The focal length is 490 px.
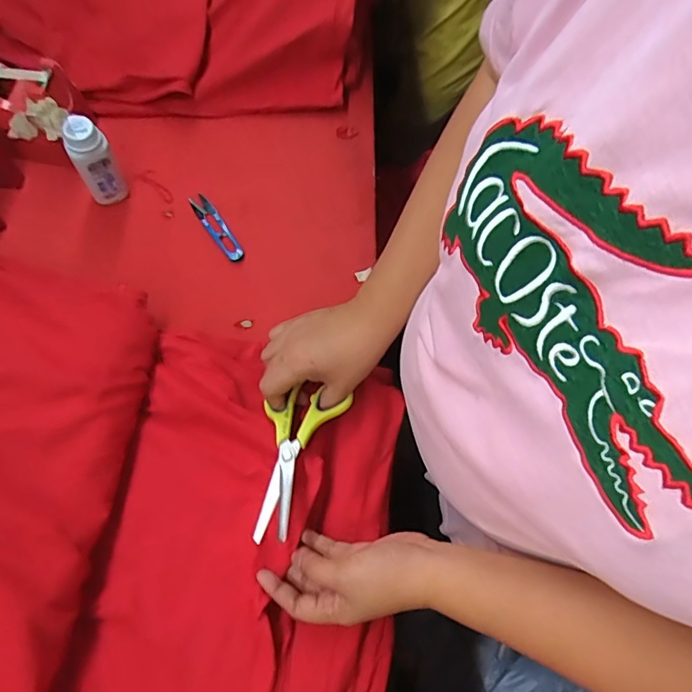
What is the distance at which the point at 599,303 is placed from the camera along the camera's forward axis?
0.712ft

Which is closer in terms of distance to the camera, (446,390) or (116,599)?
(446,390)

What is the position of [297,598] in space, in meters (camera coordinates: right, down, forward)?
(-0.044, 0.230, 0.421)

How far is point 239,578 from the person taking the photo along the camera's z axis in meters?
0.45

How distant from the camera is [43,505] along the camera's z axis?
40.4 centimetres

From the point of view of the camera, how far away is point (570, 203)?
216 millimetres

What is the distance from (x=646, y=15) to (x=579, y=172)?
57mm

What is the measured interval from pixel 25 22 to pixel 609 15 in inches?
26.54

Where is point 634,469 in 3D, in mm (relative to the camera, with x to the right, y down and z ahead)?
(118, 52, 198)

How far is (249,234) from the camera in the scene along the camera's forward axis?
24.74 inches

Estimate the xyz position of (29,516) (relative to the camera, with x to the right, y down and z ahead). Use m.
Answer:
(-0.268, 0.145, 0.395)

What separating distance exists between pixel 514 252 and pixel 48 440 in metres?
0.41

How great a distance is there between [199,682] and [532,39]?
53.0cm

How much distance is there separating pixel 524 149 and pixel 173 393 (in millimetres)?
396

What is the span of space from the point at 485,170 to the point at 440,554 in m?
0.28

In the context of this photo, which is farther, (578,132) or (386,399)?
(386,399)

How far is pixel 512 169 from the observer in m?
0.25

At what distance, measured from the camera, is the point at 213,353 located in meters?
0.51

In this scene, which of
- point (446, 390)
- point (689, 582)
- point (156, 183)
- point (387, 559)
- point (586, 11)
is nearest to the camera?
point (689, 582)

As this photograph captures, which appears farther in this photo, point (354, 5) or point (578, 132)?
point (354, 5)

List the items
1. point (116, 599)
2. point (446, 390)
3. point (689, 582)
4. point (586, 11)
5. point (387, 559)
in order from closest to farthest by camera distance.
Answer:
point (689, 582) < point (586, 11) < point (446, 390) < point (387, 559) < point (116, 599)

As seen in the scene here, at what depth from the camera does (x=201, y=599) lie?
44.2 cm

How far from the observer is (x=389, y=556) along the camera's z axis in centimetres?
38.5
